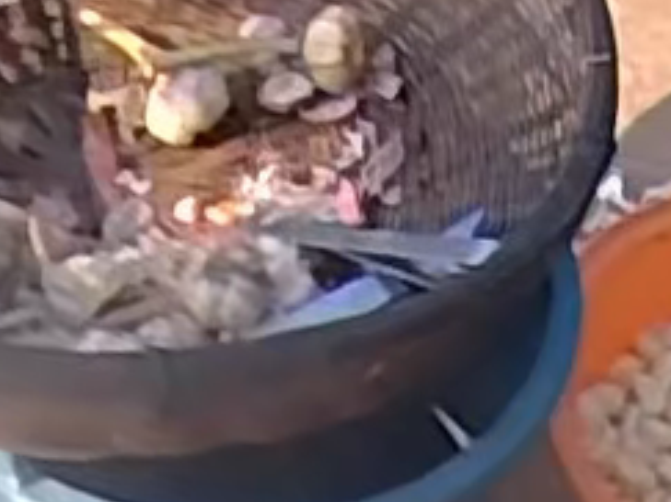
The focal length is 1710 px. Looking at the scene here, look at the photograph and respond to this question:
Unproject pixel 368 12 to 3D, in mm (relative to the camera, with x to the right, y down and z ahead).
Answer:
(16, -116, 830)

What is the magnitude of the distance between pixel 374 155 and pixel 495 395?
15.7cm

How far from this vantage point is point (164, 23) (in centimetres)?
84.3

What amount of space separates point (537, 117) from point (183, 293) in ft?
0.598

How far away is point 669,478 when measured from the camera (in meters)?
0.942

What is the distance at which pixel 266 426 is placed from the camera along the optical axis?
626mm

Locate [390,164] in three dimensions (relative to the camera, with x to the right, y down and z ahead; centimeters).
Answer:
(2.6, -4.0, 79.1)

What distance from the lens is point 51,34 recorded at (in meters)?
0.831

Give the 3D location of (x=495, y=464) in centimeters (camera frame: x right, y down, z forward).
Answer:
(6.5, 8.7, 70.1)

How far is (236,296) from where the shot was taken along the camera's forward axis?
0.684m

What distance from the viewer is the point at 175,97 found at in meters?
0.792

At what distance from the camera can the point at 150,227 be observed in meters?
0.775

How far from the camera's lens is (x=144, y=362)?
0.581m

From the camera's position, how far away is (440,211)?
0.765 metres
